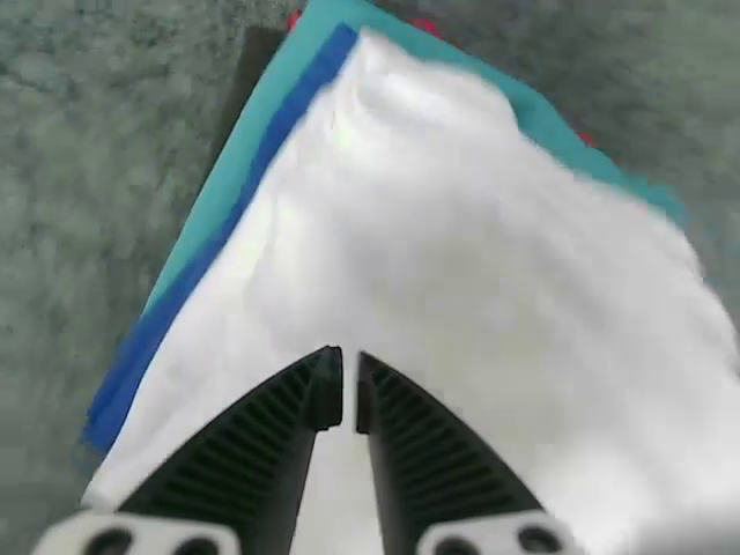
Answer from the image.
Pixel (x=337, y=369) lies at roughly 12.7 centimeters from the camera.
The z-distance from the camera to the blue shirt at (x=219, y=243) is 17.8 centimeters.
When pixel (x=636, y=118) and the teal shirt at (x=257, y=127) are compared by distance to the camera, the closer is the teal shirt at (x=257, y=127).
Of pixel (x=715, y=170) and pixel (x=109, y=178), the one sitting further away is pixel (x=715, y=170).
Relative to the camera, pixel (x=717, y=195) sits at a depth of 26.8 centimeters.
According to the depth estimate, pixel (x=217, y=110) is 21.5 centimeters from the camera.
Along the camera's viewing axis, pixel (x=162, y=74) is 20.9 centimeters out.
